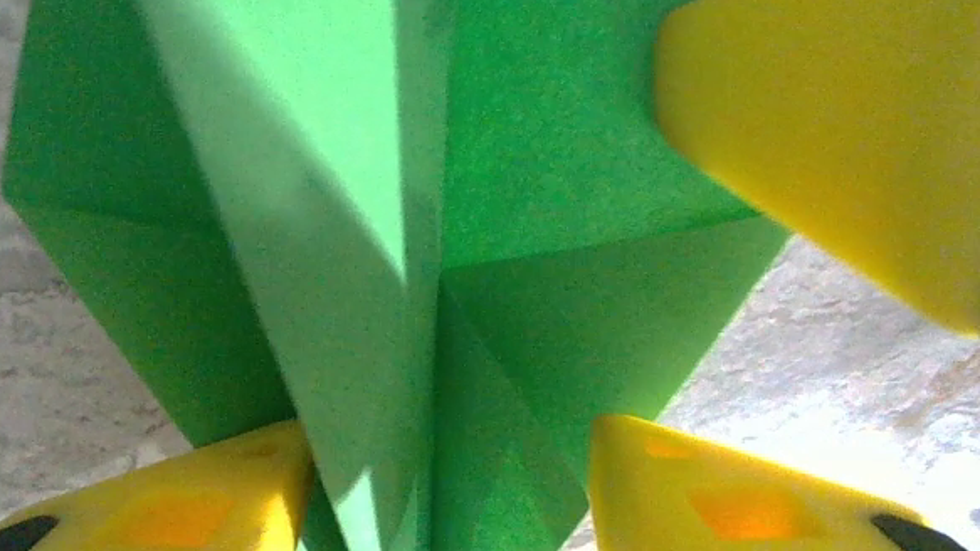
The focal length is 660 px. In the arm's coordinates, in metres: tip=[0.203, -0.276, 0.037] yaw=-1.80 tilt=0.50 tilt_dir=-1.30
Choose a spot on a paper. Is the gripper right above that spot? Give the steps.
Paper: pixel (543, 104)
Going straight down, the gripper lands at: (459, 453)
Offset right in the image ≈ 0.006 m
Offset up in the image ≈ 0.050 m
Image right, in the arm's axes = (cos(yaw), sin(yaw)) = (cos(-1.80), sin(-1.80)) = (-0.227, -0.974)
Image up, in the arm's axes = (-sin(yaw), cos(yaw)) = (0.974, -0.227)
Move = offset right × image right + offset up × image up = 0.006 × (-0.227, -0.974) + 0.050 × (0.974, -0.227) = (0.047, -0.017) m
Target = tip + move = (0.203, -0.276) + (0.047, -0.017) = (0.250, -0.293) m
Distance to move = √(0.047² + (-0.017)²) = 0.050 m
Lined up (within 0.02 m)? 0.050 ≥ 0.02, so no
